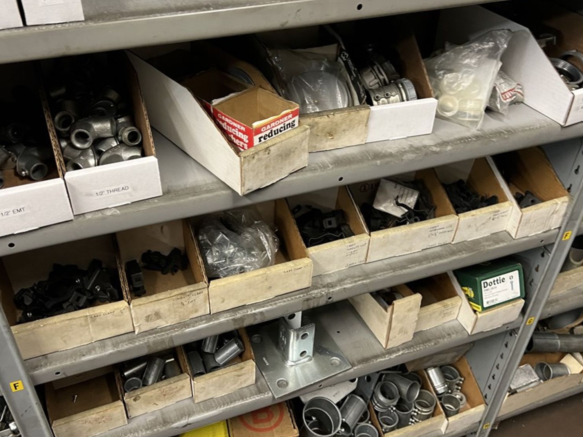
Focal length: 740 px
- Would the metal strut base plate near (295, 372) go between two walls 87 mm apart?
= no
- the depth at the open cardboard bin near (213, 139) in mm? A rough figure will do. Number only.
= 899
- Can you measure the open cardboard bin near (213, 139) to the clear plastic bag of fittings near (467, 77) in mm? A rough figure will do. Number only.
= 405
